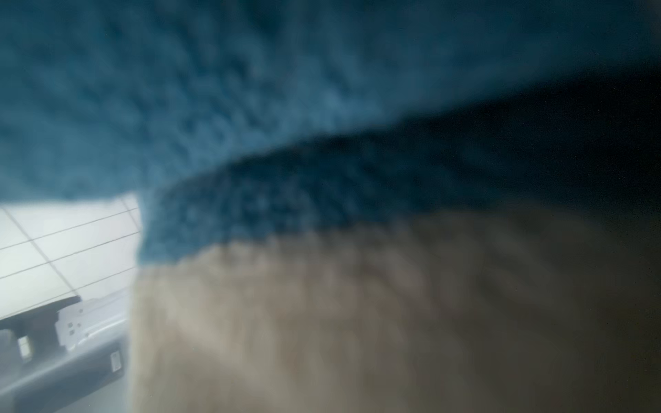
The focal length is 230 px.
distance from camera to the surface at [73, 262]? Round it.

about 53cm

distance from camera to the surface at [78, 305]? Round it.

about 35cm

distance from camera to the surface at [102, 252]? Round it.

about 56cm

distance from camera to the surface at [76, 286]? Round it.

about 55cm

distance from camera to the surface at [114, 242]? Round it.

about 57cm

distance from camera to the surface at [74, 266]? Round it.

about 53cm

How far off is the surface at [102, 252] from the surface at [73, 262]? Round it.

about 5cm

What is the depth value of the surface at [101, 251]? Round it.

about 56cm

